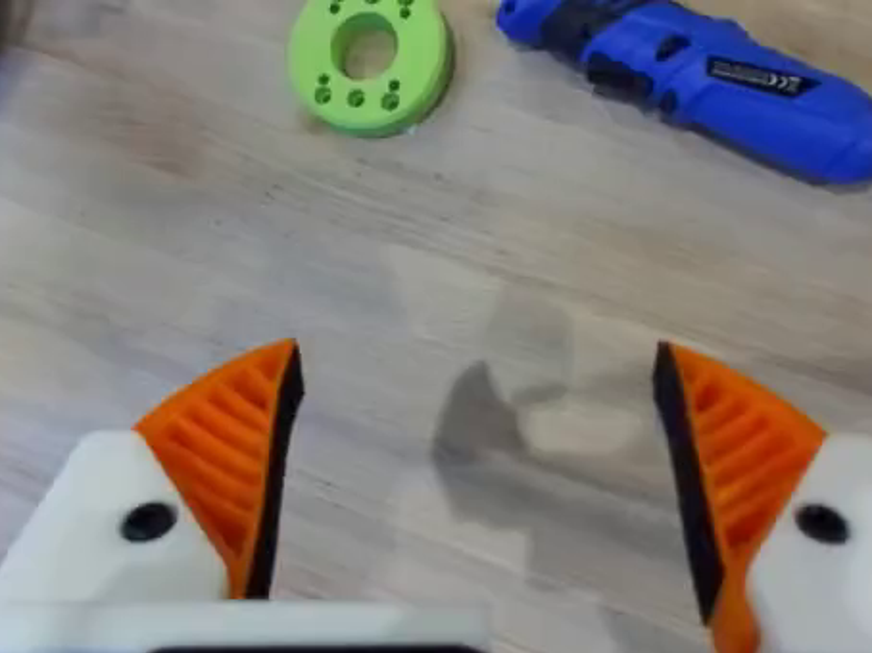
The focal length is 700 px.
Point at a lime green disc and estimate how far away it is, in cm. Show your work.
Pixel: (373, 106)
Edge pixels: (290, 68), (450, 68)
Size in pixels = 450 - 290 = 160 px
Real size ≈ 8.8 cm
Distance from the camera = focal length * real size / size in pixels = 700 * 8.8 / 160 = 38.5 cm
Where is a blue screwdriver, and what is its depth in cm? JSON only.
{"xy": [671, 58], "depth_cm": 33.7}
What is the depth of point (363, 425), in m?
0.389
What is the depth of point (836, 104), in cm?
32.4
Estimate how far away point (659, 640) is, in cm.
36.1
